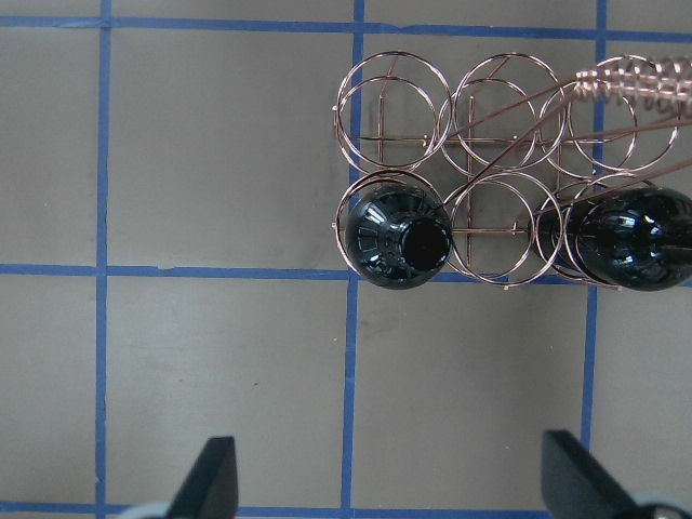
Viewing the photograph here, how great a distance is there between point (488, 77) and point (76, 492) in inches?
22.44

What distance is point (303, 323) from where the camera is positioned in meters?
0.490

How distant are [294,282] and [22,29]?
355mm

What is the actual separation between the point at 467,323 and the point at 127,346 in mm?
334

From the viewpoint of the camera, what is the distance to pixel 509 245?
0.489 meters

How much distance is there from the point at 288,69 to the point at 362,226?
0.234 metres

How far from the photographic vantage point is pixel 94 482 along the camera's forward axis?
49.3cm

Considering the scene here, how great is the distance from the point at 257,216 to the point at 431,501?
33.1cm

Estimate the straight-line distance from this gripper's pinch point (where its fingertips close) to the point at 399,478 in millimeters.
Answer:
376

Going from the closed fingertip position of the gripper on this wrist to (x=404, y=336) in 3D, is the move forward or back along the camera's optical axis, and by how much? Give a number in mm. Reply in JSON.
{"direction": "forward", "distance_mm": 332}

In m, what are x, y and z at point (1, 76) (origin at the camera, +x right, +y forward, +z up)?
(-0.336, 0.475, 0.173)

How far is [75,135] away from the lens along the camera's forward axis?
0.479 metres

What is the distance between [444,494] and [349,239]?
0.313 meters

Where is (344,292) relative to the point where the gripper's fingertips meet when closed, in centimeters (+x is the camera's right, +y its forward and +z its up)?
(-1.9, 33.0, 2.4)

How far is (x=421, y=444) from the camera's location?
0.496m

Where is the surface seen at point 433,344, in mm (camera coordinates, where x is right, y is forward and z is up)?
(79, 493, -87)

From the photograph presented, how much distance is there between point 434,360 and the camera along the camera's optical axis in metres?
0.493

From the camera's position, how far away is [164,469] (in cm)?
49.3

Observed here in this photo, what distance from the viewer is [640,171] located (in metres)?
0.490

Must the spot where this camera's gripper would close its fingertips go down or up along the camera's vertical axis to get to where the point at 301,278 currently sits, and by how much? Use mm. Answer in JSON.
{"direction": "up", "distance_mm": 38}

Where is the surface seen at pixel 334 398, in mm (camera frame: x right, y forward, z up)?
(-18, 493, -141)

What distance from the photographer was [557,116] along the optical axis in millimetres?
491
